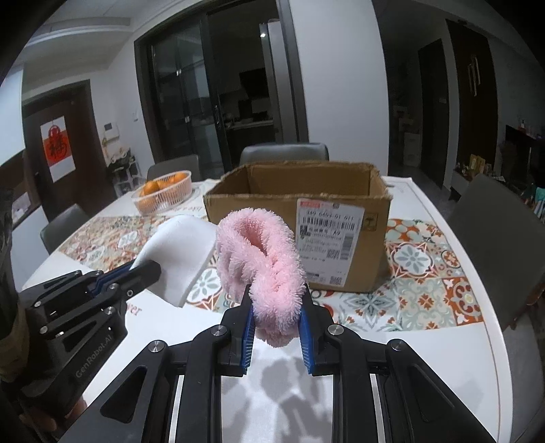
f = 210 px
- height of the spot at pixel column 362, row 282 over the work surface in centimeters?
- Its height is 2.6 cm.
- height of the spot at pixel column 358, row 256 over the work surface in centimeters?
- Its height is 7.2 cm.
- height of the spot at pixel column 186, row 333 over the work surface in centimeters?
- It's 0.0 cm up.
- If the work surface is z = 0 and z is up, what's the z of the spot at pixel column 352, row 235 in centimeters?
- It's 10.3 cm up.
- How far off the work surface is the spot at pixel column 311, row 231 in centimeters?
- It's 10.6 cm up.
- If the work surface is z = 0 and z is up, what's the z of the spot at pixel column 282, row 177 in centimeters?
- It's 12.1 cm up.
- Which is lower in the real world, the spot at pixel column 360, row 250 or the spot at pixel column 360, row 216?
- It's the spot at pixel column 360, row 250.
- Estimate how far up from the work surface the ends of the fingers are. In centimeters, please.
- I'd estimate 13.9 cm.
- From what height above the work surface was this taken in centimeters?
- The camera is at 24.1 cm.
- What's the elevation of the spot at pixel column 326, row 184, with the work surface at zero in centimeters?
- Its height is 11.0 cm.
